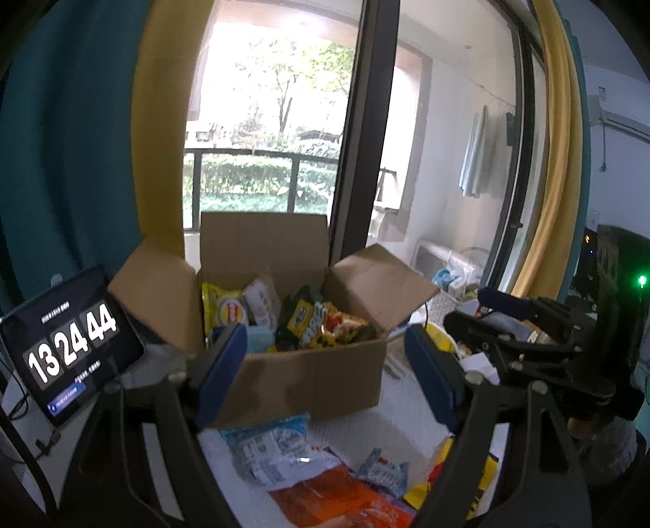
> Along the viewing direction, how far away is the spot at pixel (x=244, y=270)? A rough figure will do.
42 centimetres
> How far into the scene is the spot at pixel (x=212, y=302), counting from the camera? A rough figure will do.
38 centimetres
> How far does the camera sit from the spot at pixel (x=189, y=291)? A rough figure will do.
34 centimetres
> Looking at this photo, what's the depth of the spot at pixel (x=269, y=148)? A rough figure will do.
159 centimetres
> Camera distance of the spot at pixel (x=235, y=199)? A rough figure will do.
162 centimetres
